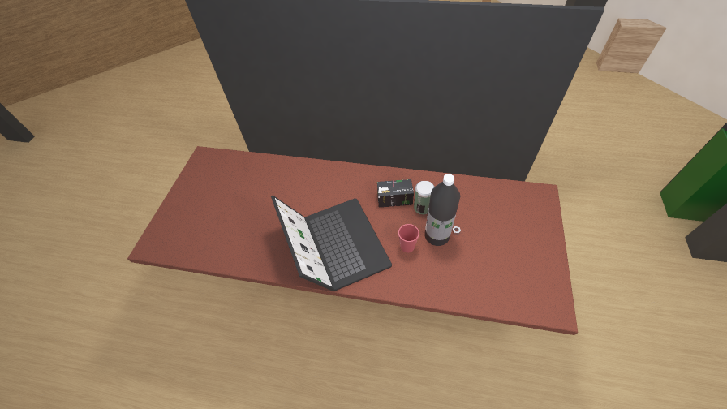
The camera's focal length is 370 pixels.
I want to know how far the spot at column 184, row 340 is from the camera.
1.93 m
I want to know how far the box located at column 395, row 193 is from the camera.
1.34 m
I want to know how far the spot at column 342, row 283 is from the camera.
1.21 m
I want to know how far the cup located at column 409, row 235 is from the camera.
1.28 m
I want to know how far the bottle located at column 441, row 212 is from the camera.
1.13 m
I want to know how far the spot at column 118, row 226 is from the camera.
2.38 m
